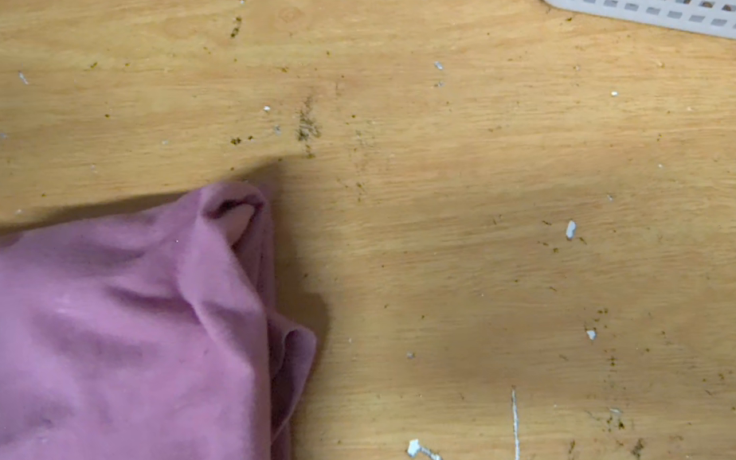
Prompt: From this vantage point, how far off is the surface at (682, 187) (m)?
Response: 0.235m

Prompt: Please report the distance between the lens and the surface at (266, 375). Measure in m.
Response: 0.214m

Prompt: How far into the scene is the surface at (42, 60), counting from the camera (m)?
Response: 0.323m

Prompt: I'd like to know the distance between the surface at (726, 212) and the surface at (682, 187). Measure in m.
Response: 0.022m

